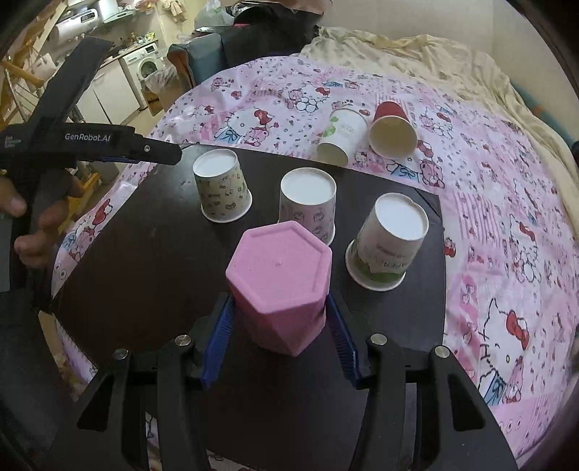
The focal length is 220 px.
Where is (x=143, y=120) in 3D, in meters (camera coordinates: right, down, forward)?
(-1.450, -1.284, 1.790)

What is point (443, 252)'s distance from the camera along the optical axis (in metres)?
0.232

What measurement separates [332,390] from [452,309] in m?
0.165

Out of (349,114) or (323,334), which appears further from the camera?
(349,114)

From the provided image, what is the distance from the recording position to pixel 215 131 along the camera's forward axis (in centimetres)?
40.1

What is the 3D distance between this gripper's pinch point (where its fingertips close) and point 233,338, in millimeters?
103

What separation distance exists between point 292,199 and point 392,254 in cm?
10.0

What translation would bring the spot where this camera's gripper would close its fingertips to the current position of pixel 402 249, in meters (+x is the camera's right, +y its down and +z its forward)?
(0.099, -0.029, 0.034)

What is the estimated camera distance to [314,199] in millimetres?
196

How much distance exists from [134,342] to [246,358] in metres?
0.135

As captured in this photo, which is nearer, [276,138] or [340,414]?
[340,414]

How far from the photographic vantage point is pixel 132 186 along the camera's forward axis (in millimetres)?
342

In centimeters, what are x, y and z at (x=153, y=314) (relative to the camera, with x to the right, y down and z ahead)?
(-14.4, 8.4, 21.5)

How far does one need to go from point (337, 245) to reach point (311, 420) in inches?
7.45

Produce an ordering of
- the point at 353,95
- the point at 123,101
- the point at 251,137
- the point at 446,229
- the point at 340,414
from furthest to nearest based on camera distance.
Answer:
the point at 123,101 > the point at 353,95 > the point at 251,137 > the point at 446,229 > the point at 340,414

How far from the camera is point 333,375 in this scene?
175mm

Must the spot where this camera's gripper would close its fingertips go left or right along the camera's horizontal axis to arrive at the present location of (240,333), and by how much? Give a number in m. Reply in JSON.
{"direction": "left", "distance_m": 0.040}

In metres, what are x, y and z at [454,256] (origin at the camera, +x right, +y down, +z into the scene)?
(0.227, 0.021, 0.224)

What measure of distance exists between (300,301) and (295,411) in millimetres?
142

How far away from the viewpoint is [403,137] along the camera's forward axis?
0.975ft

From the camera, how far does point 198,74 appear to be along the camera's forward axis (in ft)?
1.536

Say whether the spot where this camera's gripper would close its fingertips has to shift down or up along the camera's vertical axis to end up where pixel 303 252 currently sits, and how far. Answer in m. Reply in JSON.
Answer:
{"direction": "up", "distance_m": 0.031}

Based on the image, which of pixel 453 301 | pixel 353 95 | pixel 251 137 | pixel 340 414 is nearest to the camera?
pixel 340 414

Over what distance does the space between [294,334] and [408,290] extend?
0.164 metres

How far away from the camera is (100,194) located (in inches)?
47.15

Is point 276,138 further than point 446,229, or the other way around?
point 276,138

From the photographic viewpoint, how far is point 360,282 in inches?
8.65
